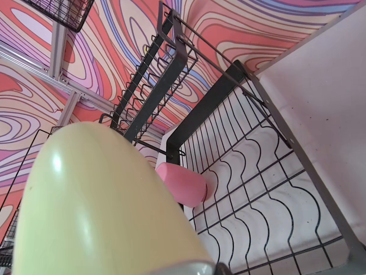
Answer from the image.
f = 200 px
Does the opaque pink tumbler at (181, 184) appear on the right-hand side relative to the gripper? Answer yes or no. yes
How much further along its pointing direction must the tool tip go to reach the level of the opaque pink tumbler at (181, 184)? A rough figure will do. Looking down the gripper's axis, the fingertips are behind the opaque pink tumbler at (181, 184) by 30 centimeters.
